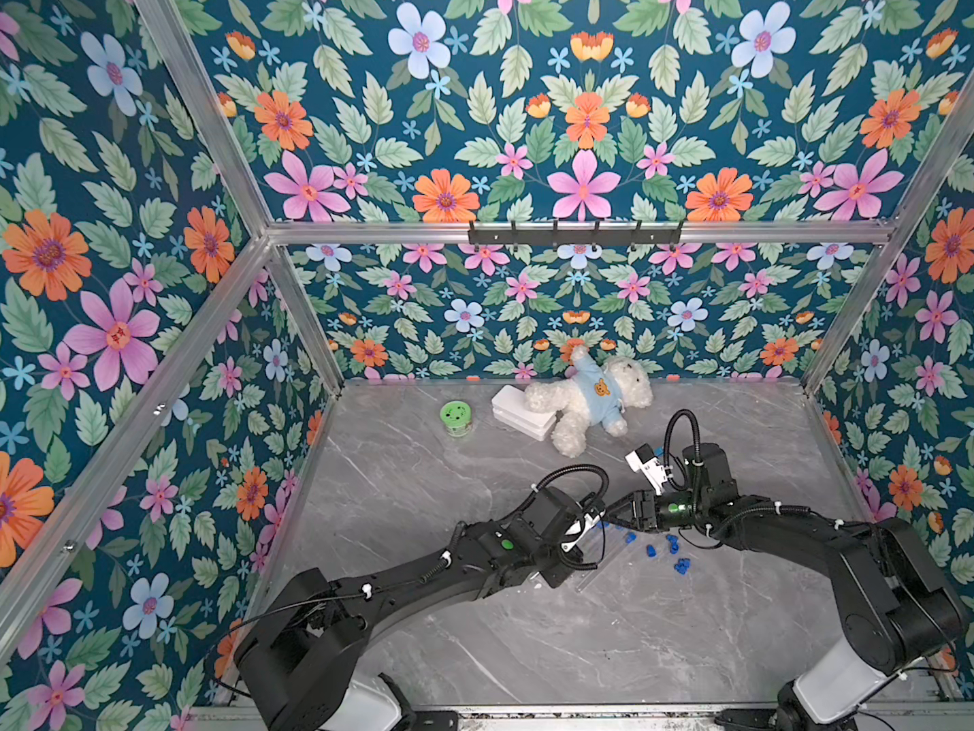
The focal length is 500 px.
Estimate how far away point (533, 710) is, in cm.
78.4
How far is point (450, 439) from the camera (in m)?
1.119
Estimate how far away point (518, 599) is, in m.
0.896
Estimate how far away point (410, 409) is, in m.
1.190
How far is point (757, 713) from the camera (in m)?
0.768
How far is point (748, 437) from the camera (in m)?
1.129
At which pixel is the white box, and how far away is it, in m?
(511, 407), 1.117 m
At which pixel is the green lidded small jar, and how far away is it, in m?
(456, 415), 1.105 m
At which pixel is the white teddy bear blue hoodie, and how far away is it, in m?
(592, 394), 1.093 m
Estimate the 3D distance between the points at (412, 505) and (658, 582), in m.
0.505
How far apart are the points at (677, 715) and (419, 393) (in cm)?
85.7
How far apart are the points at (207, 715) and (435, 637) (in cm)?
36.3
